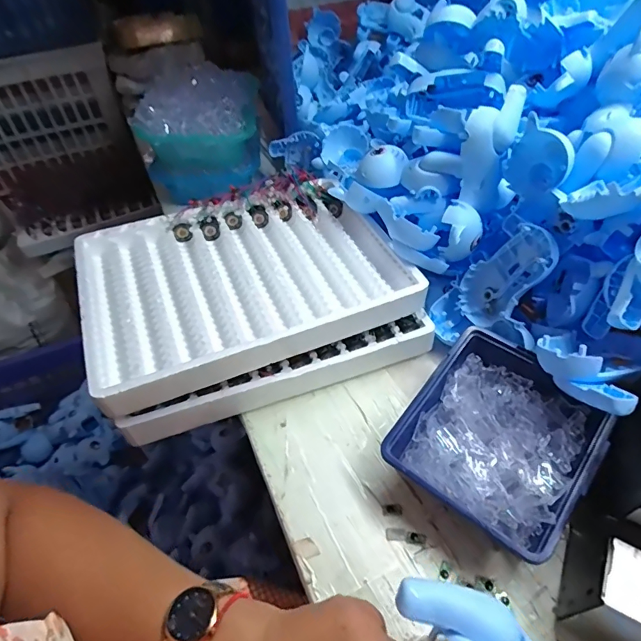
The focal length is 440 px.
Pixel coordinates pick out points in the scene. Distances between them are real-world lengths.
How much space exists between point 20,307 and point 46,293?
67 millimetres

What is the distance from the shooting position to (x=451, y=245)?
1.520 feet

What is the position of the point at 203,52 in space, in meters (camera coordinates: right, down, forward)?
(-0.285, -0.653, 1.070)

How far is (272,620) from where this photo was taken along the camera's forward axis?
243 millimetres

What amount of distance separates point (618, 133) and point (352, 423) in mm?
362

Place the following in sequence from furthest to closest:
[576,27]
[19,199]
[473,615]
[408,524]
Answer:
1. [19,199]
2. [576,27]
3. [408,524]
4. [473,615]

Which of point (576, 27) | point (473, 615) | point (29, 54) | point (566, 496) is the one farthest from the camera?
point (29, 54)

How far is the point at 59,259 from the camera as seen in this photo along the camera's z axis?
1.014 metres

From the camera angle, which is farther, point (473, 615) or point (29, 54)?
point (29, 54)

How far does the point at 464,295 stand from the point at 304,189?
0.858ft

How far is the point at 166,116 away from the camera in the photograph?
66.6 centimetres

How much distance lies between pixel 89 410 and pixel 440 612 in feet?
2.868

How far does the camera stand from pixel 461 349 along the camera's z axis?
1.397 ft

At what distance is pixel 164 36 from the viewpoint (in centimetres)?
112.8

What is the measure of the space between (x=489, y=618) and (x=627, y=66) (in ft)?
1.568

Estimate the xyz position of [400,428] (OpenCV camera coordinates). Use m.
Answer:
(0.071, 0.096, 0.387)

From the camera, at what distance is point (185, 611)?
246 millimetres

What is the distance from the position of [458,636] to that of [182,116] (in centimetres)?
70.4

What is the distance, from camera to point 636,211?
1.193 feet

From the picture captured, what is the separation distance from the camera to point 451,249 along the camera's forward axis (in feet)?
1.550

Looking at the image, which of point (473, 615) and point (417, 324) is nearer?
point (473, 615)

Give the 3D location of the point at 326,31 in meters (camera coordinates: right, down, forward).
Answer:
(0.013, -0.596, 0.906)

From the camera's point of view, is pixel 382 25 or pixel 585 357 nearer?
pixel 585 357
